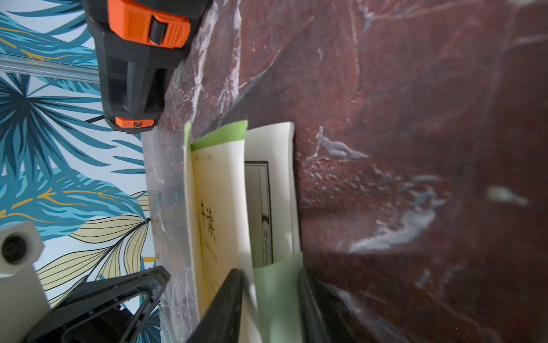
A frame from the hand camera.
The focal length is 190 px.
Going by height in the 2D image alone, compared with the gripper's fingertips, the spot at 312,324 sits lower.
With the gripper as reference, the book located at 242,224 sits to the left.
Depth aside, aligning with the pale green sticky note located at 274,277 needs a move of 0.2 cm right and 0.6 cm up.
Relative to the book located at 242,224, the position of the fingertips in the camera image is lower.
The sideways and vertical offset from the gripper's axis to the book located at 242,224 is 1.4 cm left and 2.3 cm up.
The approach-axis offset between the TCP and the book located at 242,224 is 1.0 cm.
